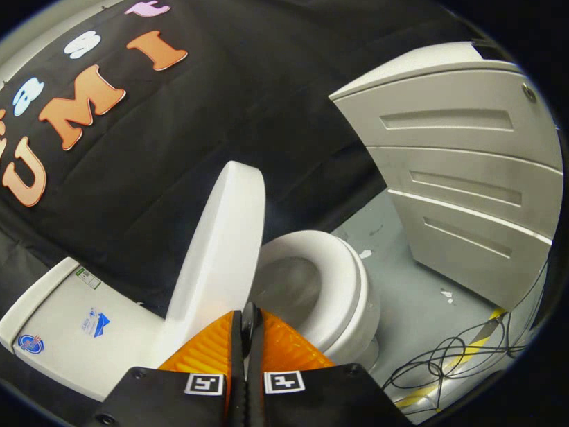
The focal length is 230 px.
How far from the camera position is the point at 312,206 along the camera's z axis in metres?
1.08

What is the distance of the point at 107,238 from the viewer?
0.82 metres

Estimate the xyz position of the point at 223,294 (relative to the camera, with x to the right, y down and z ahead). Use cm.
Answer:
(-3.8, 6.1, 13.5)

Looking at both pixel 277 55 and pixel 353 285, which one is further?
pixel 277 55

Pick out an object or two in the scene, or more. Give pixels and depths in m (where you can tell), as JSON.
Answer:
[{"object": "floor", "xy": [414, 295], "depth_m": 0.566}, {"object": "open seat", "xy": [334, 277], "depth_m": 0.304}, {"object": "toilet lid", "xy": [220, 253]}, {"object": "grey drawer cabinet", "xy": [462, 170]}, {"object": "tank", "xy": [74, 333], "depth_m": 0.225}]

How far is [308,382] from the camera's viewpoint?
61 millimetres

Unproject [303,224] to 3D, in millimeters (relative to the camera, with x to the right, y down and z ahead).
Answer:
(91, 58, 1088)

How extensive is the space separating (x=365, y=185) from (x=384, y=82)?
33.48 inches

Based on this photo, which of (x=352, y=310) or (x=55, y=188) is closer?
(x=352, y=310)

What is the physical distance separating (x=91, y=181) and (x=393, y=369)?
4.439ft

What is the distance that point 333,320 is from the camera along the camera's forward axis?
9.64 inches

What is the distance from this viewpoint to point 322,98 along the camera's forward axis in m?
0.92

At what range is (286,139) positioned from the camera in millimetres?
952

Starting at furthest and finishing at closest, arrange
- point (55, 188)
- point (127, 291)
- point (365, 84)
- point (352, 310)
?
1. point (127, 291)
2. point (55, 188)
3. point (365, 84)
4. point (352, 310)

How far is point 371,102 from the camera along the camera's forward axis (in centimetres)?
30.5

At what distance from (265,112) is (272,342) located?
0.98m

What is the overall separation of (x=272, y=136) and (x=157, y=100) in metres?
0.53

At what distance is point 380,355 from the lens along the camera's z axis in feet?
1.55
